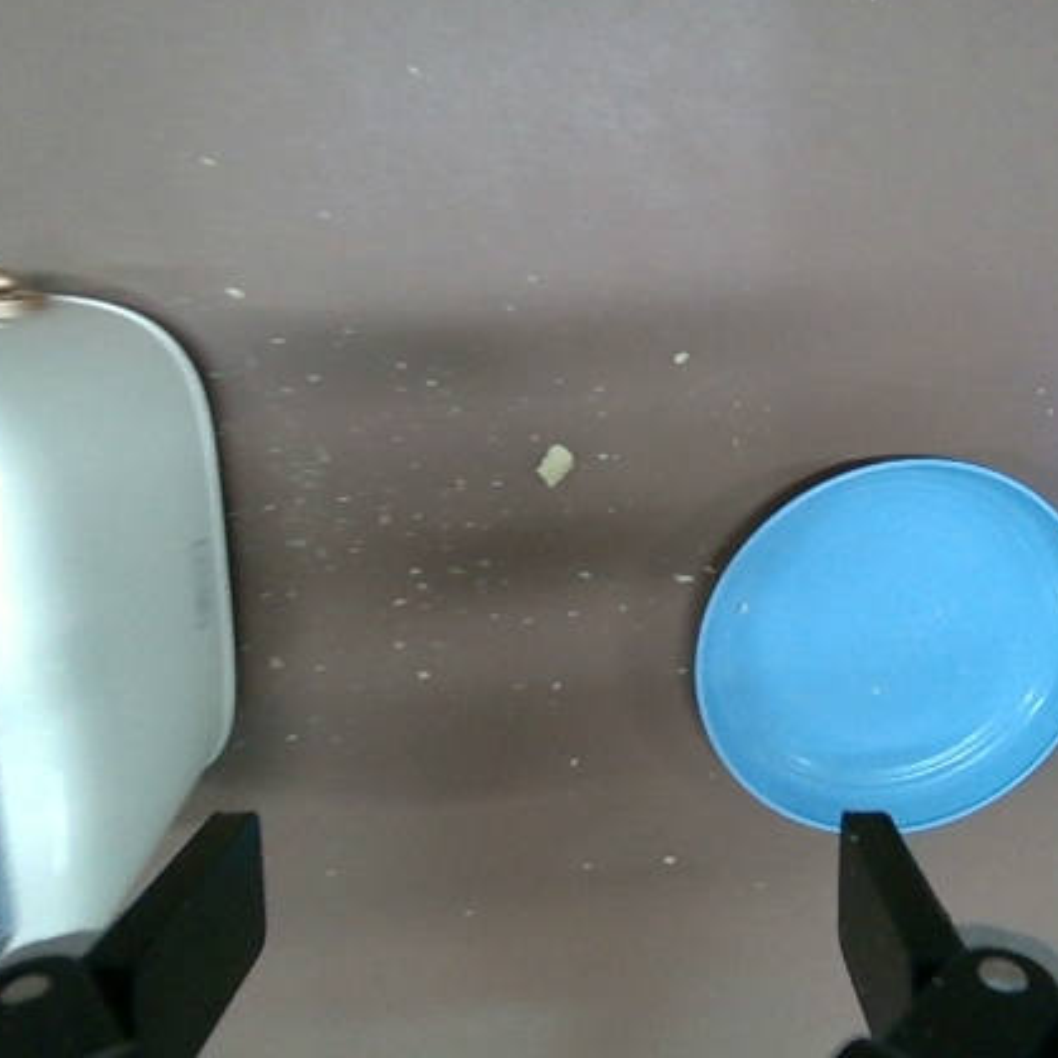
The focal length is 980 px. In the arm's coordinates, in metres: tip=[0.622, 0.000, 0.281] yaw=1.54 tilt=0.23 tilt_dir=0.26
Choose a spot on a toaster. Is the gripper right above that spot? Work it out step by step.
Toaster: at (16, 602)
Spot straight below the gripper: (549, 405)
Offset right in the image ≈ -0.158 m
Offset up in the image ≈ -0.014 m
Image right, in the arm's axes = (cos(yaw), sin(yaw)) = (cos(1.54), sin(1.54)) = (0.031, 1.000)
Image up, in the arm's axes = (-sin(yaw), cos(yaw)) = (-1.000, 0.031)
Move = offset right × image right + offset up × image up = -0.158 × (0.031, 1.000) + (-0.014) × (-1.000, 0.031) = (0.009, -0.158) m
Target = tip + move = (0.622, 0.000) + (0.009, -0.158) = (0.631, -0.158) m
Length of the move = √(0.009² + (-0.158)²) = 0.158 m
Lined up (within 0.02 m)? 0.158 ≥ 0.02, so no
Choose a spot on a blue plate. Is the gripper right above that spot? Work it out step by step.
Blue plate: at (902, 630)
Spot straight below the gripper: (549, 405)
Offset right in the image ≈ 0.169 m
Offset up in the image ≈ -0.118 m
Image right, in the arm's axes = (cos(yaw), sin(yaw)) = (cos(1.54), sin(1.54)) = (0.031, 1.000)
Image up, in the arm's axes = (-sin(yaw), cos(yaw)) = (-1.000, 0.031)
Move = offset right × image right + offset up × image up = 0.169 × (0.031, 1.000) + (-0.118) × (-1.000, 0.031) = (0.123, 0.165) m
Target = tip + move = (0.622, 0.000) + (0.123, 0.165) = (0.745, 0.165) m
Length of the move = √(0.123² + 0.165²) = 0.206 m
Lined up (within 0.02 m)? 0.206 ≥ 0.02, so no
